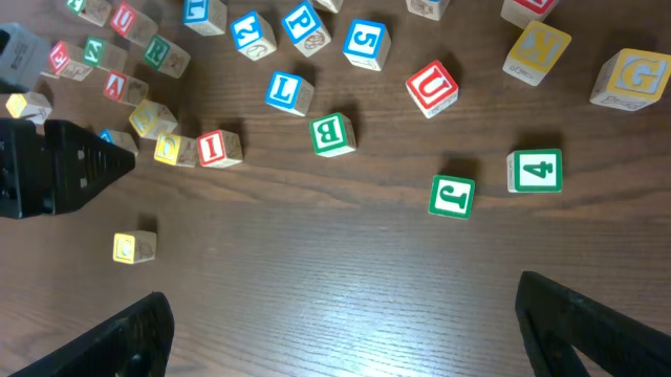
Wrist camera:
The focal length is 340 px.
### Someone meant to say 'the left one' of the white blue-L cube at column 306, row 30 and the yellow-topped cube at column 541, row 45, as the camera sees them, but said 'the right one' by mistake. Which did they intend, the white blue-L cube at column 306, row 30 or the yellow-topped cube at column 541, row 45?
The white blue-L cube.

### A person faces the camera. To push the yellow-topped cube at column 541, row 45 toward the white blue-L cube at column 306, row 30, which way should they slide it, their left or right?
Right.

